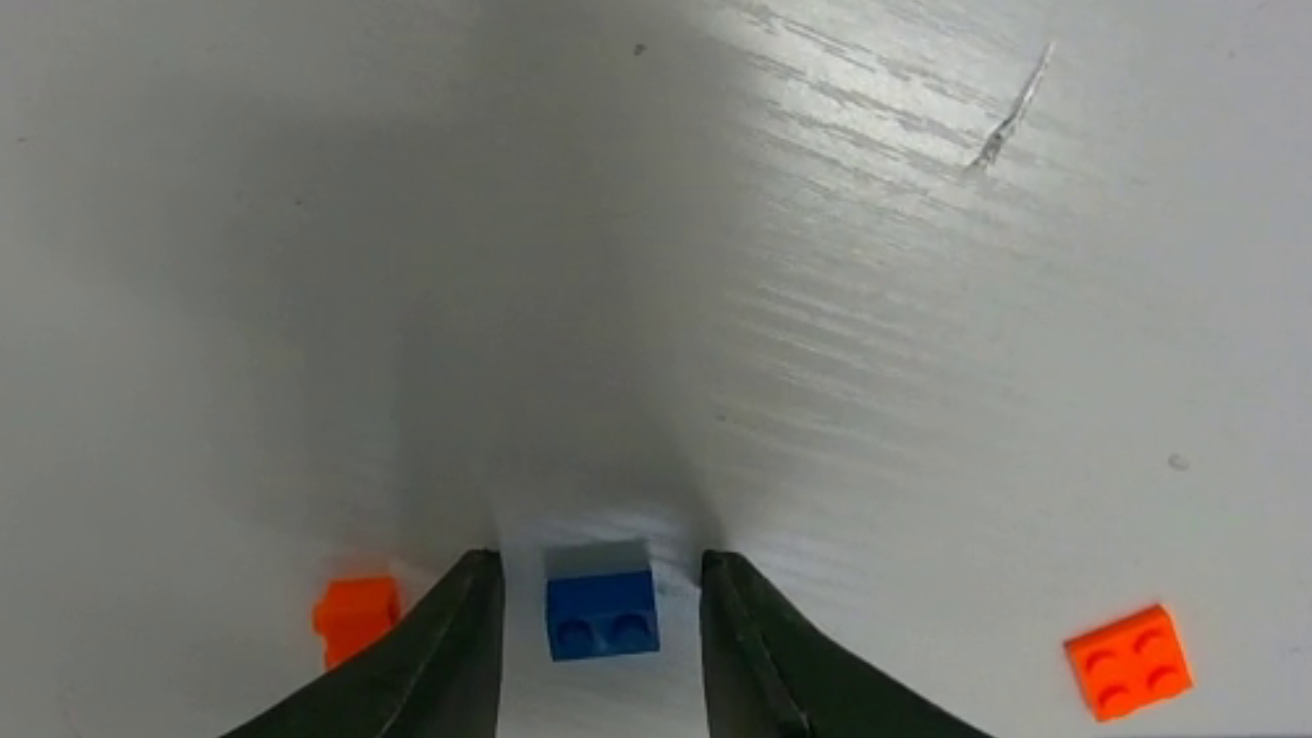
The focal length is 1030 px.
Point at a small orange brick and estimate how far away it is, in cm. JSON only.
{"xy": [1132, 660], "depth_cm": 16.0}
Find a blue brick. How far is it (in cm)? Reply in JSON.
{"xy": [603, 618], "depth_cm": 14.7}
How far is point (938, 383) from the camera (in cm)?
14.0
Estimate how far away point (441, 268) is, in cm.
13.1
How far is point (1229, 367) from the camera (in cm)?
14.1
